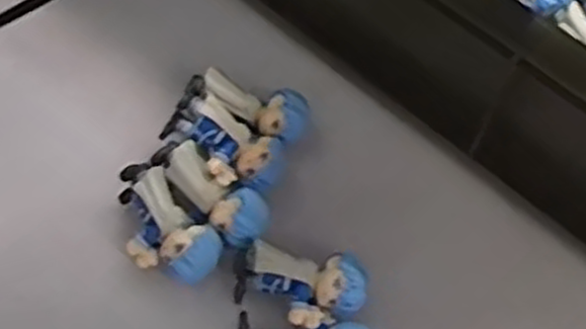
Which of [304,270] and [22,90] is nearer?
[304,270]

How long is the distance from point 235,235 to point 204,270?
0.072 ft

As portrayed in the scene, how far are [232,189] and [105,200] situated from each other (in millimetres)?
67

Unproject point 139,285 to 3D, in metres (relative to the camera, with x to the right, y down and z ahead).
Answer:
(-0.074, 0.059, 0.396)

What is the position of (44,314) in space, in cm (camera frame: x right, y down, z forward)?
(-11.9, 7.2, 39.5)

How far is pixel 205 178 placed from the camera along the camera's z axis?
0.392m

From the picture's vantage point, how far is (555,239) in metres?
0.395

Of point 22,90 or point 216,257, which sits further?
point 22,90

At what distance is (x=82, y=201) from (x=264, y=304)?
10.6 cm

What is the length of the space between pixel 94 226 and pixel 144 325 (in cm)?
5.6

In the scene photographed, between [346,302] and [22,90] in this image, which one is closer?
[346,302]

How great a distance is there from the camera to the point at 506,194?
40.4 cm

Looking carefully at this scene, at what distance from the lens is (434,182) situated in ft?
1.358

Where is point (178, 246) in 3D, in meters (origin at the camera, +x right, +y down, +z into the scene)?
(-0.053, 0.038, 0.378)

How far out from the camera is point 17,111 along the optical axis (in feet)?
1.368

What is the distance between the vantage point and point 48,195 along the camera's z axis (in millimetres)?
410

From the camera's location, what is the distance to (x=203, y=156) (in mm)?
397

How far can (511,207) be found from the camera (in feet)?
1.321

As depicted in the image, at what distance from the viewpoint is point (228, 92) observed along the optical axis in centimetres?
41.0

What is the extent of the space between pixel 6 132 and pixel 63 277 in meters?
0.080

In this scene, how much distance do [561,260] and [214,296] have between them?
17.1 centimetres
